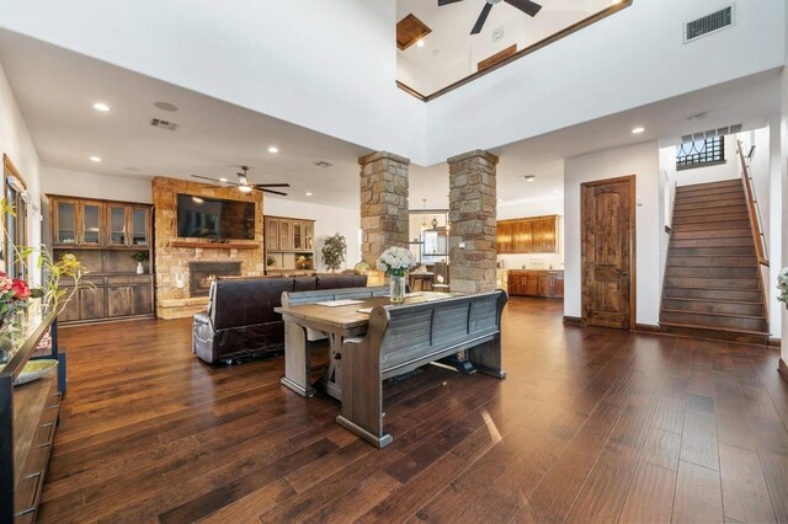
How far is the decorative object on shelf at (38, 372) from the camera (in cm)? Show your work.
Endpoints: (15, 379), (57, 362)
True size ≈ 24.1 cm
Apparent size = √((57 - 15)² + (379 - 362)²) = 45 px
Focal length ≈ 330 px
Depth = focal length · true size / apparent size = 330 · 24.1 / 45 = 176.7 cm
